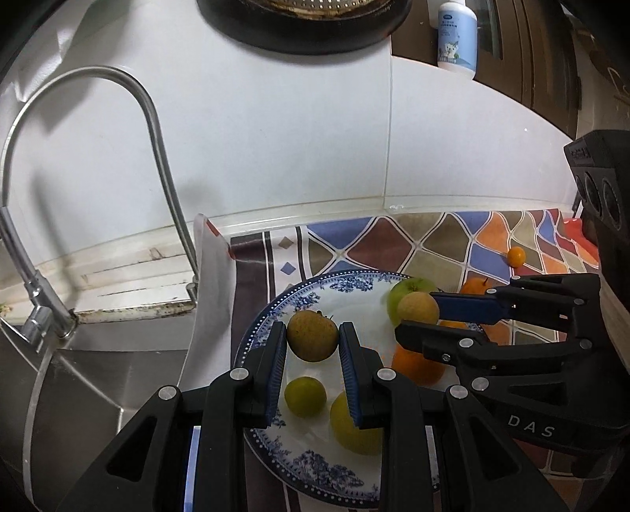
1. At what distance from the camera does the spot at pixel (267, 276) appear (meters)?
The range from the camera to the spot at pixel (267, 276) is 0.271 meters.
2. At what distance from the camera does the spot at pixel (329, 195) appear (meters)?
The range from the camera to the spot at pixel (329, 195) is 0.286 meters.
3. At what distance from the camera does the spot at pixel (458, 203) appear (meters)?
The range from the camera to the spot at pixel (458, 203) is 0.322 meters.
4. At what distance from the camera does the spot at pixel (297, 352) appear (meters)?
The range from the camera to the spot at pixel (297, 352) is 0.112 meters.
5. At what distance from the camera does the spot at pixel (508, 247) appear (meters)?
The range from the camera to the spot at pixel (508, 247) is 0.314 meters.
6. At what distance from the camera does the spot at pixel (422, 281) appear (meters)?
The range from the camera to the spot at pixel (422, 281) is 0.194 meters.
